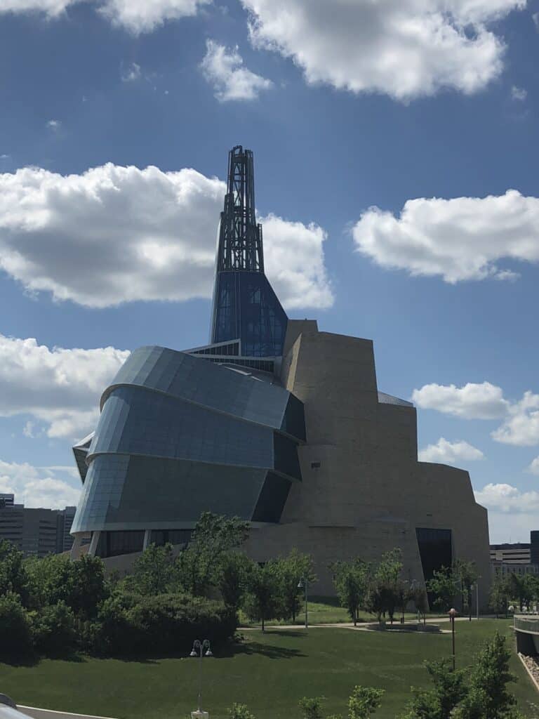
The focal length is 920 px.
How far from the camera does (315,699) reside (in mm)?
40781

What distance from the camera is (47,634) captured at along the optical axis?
62.1 meters

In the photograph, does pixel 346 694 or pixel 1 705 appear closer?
pixel 1 705

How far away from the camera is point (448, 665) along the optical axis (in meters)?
42.8

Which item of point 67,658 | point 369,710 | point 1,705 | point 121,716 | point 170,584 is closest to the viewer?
point 1,705

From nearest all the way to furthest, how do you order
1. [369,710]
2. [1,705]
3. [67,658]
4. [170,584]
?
[1,705] → [369,710] → [67,658] → [170,584]

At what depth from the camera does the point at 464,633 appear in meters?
75.3

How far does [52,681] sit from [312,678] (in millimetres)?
15688

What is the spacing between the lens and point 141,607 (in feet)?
216

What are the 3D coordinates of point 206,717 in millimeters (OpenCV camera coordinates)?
(-2857, 16293, 42000)

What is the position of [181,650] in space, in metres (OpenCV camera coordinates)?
(-6.29, 20.77, 65.94)

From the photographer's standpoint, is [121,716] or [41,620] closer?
[121,716]

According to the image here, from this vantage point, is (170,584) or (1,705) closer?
(1,705)

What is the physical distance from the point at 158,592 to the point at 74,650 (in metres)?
14.6

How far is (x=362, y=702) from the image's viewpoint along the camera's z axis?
36719mm

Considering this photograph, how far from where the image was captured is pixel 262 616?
78.3 m

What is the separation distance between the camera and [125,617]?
64938mm

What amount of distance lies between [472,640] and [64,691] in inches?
1309

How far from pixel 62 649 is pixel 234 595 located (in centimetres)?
1823

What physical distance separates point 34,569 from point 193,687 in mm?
28627

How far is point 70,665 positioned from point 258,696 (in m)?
13.3

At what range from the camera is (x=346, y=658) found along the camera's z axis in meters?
63.6

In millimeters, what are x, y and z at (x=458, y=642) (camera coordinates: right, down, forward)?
(14361, 21502, 70125)
